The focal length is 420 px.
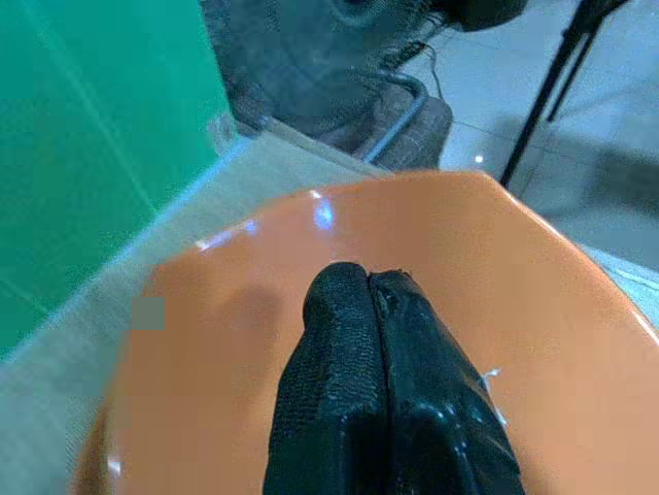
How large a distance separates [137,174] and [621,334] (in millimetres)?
268

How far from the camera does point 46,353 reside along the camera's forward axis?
250 mm

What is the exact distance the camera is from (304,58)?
0.51 m

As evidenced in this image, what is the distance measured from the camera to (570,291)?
0.17 meters

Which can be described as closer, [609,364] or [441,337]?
[441,337]

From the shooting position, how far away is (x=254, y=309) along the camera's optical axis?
0.21 m

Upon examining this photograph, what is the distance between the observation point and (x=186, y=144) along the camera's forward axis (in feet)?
0.95

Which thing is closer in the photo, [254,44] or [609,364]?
[609,364]

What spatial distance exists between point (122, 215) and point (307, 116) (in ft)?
1.32

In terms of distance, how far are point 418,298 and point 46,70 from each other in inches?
8.48

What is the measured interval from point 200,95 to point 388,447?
0.895 feet

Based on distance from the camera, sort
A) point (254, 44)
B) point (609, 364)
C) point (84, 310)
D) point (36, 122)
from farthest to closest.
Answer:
1. point (254, 44)
2. point (84, 310)
3. point (36, 122)
4. point (609, 364)

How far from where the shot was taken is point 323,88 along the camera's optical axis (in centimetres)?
57.8

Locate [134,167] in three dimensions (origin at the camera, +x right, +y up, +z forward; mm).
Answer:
(-124, 51, 263)

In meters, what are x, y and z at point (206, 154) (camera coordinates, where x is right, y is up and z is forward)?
(-0.092, 0.069, 0.309)

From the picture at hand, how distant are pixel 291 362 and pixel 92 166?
0.734ft

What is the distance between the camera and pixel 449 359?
6.5 centimetres

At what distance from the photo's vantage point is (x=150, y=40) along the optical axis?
0.765 feet

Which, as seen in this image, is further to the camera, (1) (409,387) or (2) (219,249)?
(2) (219,249)

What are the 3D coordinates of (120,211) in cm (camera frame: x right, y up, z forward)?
(-13.5, 2.3, 26.9)

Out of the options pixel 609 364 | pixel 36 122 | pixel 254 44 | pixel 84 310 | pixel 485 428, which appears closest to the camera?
pixel 485 428

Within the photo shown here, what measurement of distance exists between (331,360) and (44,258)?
0.24 metres

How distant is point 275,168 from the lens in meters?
0.31
